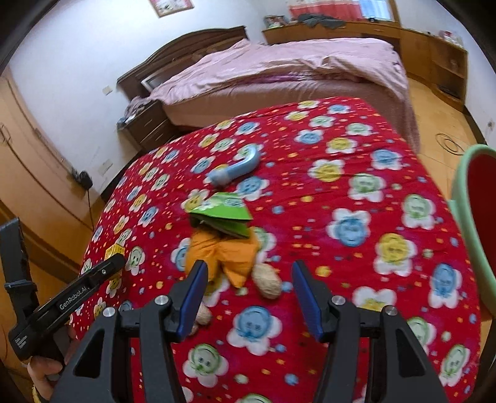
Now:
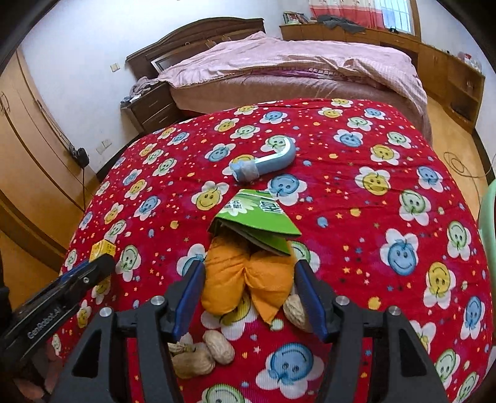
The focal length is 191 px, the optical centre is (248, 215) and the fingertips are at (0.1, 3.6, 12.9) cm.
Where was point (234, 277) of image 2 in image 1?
[208, 255]
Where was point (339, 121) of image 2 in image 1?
[303, 122]
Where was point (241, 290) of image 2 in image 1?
[216, 265]
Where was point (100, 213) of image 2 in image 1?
[109, 226]
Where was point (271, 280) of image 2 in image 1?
[236, 254]
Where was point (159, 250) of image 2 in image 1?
[158, 246]
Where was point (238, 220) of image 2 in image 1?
[204, 212]
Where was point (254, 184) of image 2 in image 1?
[227, 188]
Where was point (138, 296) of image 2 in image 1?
[143, 285]
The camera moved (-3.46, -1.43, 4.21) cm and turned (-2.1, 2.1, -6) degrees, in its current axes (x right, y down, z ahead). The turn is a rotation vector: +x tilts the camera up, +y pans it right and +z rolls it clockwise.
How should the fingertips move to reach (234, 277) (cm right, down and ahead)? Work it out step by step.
Same point in image 1: (208, 255)
Lens distortion: small
Corrected for the turn = (208, 255) rotated by (2.1, -2.1, 6) degrees = (197, 243)
Parallax in x = 197 - 234 = -37 px
Pixels from centre = 197 - 248 = -51 px
Depth = (focal length × move right - pixels from centre × move ahead) / parallax = (191 × (-3.46) - (-51) × 4.21) / (-37) = (-660.86 - (-214.71)) / (-37) = -446.15 / (-37) = 12.1 cm
Right of the camera ≈ -1.0 cm
Down from the camera ≈ 4.1 cm
Offset = (right, down, depth) - fingertips = (-1.0, 4.1, 12.1) - (0.1, 3.6, 12.9) = (-1.1, 0.5, -0.8) cm
Between the fingers? yes
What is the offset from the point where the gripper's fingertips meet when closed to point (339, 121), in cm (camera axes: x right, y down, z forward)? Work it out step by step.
Same point in image 1: (303, 122)
Lens distortion: too large to triangulate
Depth by eye ≈ 21.7 cm
Right of the camera ≈ 12.5 cm
Down from the camera ≈ -13.0 cm
Offset = (right, down, depth) - fingertips = (12.5, -13.0, 21.7) - (0.1, 3.6, 12.9) = (12.4, -16.6, 8.8) cm
Between the fingers? no
